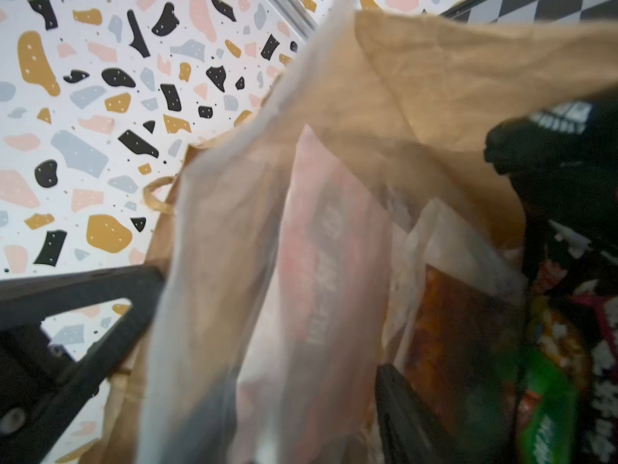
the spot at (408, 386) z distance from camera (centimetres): 7.9
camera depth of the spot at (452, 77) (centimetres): 8.7
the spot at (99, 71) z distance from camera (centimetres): 40.3
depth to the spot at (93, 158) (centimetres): 40.9
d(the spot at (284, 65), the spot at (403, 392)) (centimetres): 63.9
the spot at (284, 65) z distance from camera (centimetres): 57.7
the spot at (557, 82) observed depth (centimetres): 7.2
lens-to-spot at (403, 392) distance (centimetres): 7.7
